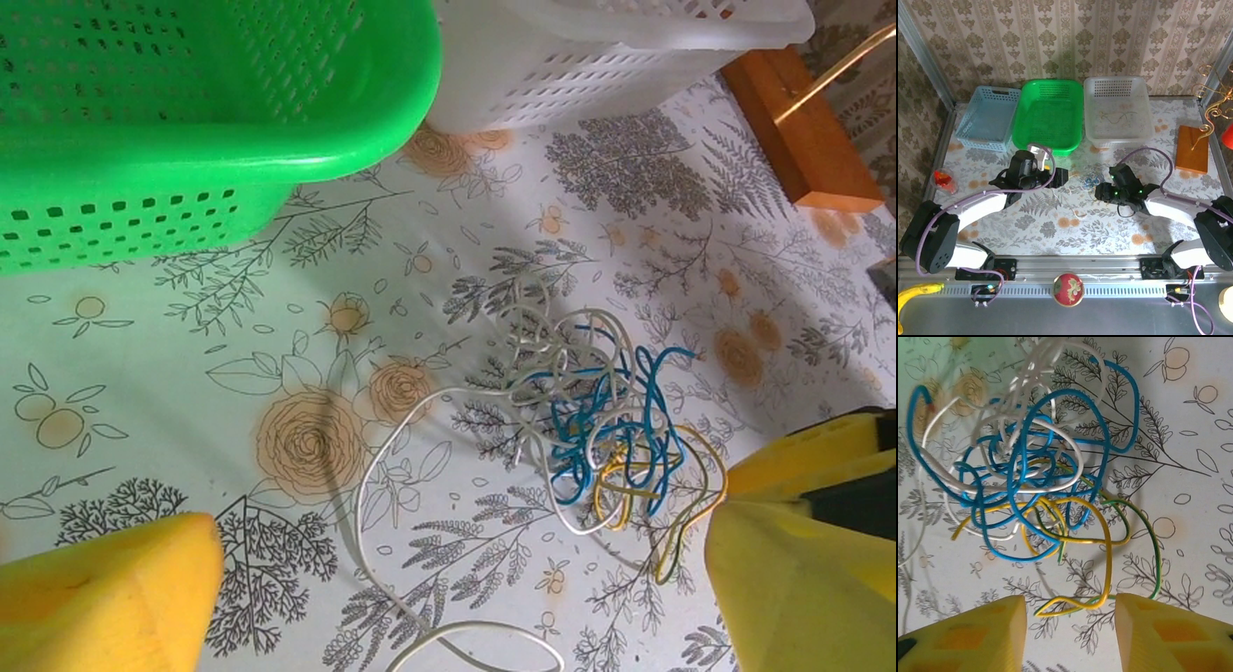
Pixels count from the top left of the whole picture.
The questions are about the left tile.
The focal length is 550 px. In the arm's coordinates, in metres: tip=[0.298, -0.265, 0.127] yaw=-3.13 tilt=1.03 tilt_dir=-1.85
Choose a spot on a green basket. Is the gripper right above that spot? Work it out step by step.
Green basket: at (210, 127)
Going straight down, the gripper lands at: (320, 587)
Offset right in the image ≈ -0.057 m
Offset up in the image ≈ 0.086 m
Image right, in the arm's axes = (cos(yaw), sin(yaw)) = (cos(-3.13), sin(-3.13)) = (-1.000, -0.012)
Image up, in the arm's axes = (-sin(yaw), cos(yaw)) = (0.012, -1.000)
Move = offset right * image right + offset up * image up = -0.057 * (-1.000, -0.012) + 0.086 * (0.012, -1.000) = (0.058, -0.085) m
Target = tip + move = (0.298, -0.265) + (0.058, -0.085) = (0.356, -0.350) m
Length of the move = sqrt(0.058^2 + (-0.085)^2) = 0.103 m
Lined up (within 0.02 m)? 0.103 >= 0.02, so no
